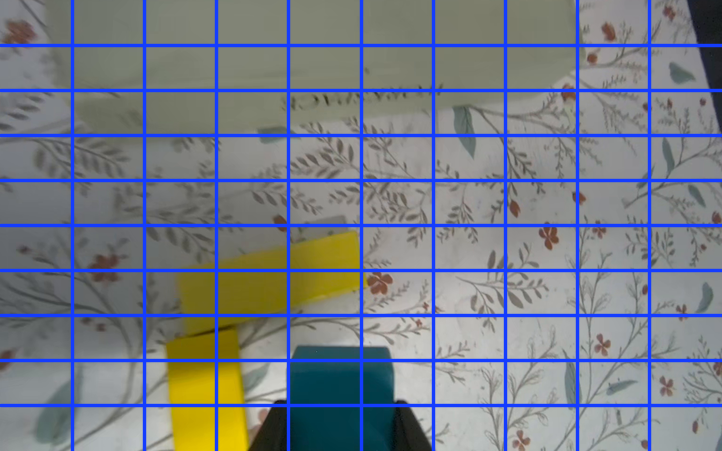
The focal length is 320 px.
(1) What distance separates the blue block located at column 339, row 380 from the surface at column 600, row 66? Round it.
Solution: It comes to 31 cm.
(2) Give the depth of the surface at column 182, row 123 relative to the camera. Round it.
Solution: Maybe 15 cm.
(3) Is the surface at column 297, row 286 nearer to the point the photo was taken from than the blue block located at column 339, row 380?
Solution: No.
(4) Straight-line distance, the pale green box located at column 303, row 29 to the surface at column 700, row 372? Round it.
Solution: About 35 cm apart.
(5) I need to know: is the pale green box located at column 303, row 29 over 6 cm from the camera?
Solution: Yes.
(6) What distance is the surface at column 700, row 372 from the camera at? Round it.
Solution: 25 cm, roughly.
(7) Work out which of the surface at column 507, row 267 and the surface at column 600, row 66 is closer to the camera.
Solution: The surface at column 507, row 267 is nearer.
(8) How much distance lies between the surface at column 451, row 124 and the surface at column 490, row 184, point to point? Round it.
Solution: Somewhere around 5 cm.
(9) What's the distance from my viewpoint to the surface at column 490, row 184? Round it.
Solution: Close to 22 cm.
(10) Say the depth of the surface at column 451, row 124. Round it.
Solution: Maybe 21 cm.
